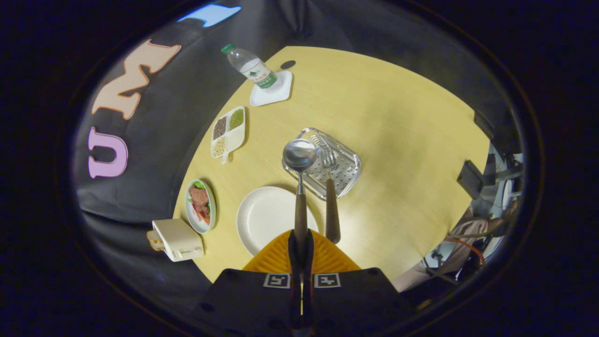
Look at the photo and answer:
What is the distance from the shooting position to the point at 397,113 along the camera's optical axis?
256 mm

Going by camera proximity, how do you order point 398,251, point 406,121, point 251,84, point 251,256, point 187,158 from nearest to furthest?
point 398,251
point 406,121
point 251,256
point 251,84
point 187,158

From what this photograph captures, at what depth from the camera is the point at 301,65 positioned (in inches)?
15.36

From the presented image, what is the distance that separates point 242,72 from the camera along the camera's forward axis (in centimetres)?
29.0

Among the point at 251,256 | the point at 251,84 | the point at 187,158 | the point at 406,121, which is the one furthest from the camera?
the point at 187,158

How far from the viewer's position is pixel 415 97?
0.787 ft

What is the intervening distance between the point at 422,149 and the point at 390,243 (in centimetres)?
21.2

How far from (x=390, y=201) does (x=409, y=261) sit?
15.2cm

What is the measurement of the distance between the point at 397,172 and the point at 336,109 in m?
0.201

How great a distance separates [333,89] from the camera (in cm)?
32.4

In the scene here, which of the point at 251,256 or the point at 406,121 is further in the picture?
the point at 251,256

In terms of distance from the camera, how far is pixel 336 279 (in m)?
0.061

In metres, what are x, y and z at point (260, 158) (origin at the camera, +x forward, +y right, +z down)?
(0.360, -0.104, -0.044)

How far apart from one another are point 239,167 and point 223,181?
75 mm

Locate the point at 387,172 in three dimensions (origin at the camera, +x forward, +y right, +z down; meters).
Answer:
(0.249, 0.152, -0.004)

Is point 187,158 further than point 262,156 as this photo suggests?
Yes

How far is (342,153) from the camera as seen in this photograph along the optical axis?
0.902 ft

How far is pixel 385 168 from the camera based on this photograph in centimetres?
25.1

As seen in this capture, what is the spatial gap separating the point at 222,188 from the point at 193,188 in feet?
0.404

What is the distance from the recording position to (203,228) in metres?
0.393

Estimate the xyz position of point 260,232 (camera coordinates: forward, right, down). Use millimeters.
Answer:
(316, -96, 150)

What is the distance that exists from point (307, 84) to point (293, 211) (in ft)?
1.233

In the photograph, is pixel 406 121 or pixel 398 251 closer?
pixel 398 251
